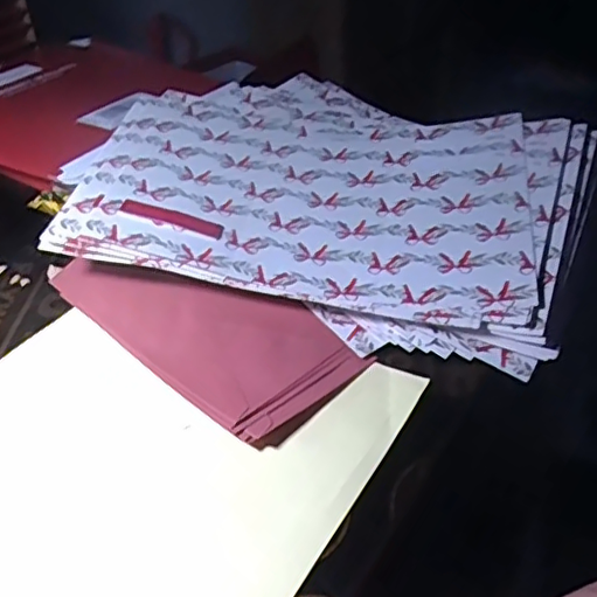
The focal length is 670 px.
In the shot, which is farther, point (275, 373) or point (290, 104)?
point (290, 104)

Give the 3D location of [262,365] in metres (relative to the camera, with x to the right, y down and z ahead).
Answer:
(-0.020, 0.036, 0.367)

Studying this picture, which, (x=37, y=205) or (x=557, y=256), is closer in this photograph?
(x=557, y=256)

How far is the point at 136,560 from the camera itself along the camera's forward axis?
0.970 feet

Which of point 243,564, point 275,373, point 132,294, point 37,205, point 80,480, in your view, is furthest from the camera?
point 37,205

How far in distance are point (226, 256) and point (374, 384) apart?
114 millimetres

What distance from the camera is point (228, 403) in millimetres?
341

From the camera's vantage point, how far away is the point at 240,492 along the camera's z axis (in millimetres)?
317

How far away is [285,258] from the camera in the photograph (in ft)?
1.31

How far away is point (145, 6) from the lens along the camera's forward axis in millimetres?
1177

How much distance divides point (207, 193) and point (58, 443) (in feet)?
0.59

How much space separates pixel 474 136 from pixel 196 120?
19.9 centimetres

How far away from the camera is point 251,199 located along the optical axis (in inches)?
17.12

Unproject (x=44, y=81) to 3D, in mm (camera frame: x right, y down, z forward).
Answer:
(-232, -199, 615)

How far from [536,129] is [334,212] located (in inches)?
5.91

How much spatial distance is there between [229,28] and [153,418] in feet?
3.37

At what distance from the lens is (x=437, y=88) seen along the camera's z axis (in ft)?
4.20

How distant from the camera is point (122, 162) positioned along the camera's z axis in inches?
17.31

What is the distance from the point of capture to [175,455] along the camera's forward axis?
33.5 cm

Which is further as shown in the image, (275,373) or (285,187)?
(285,187)

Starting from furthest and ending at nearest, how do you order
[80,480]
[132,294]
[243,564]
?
[132,294] > [80,480] > [243,564]

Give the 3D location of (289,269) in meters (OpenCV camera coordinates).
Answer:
(-0.005, -0.017, 0.392)

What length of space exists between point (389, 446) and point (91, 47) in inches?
22.32
